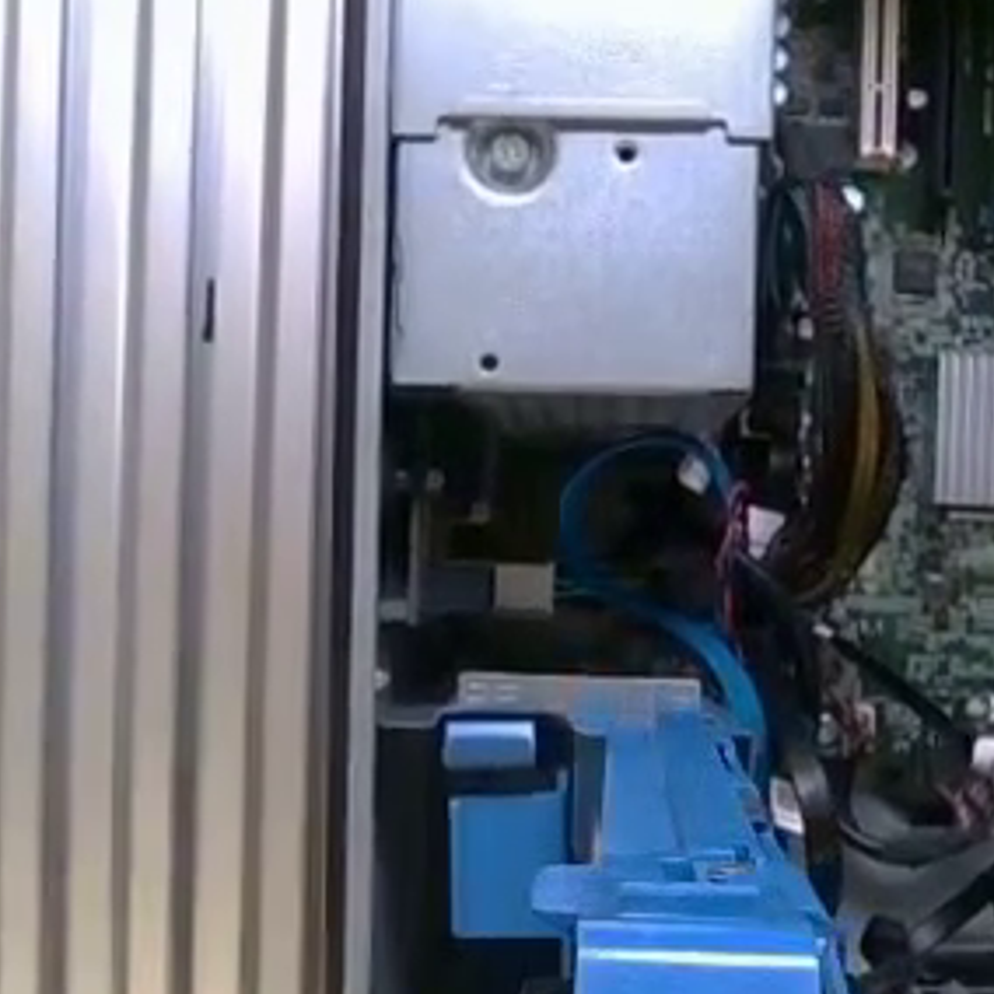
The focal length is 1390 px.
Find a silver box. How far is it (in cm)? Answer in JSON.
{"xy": [579, 68], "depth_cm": 23.4}
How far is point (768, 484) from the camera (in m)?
0.356
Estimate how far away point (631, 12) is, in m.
0.233
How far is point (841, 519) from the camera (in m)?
0.314
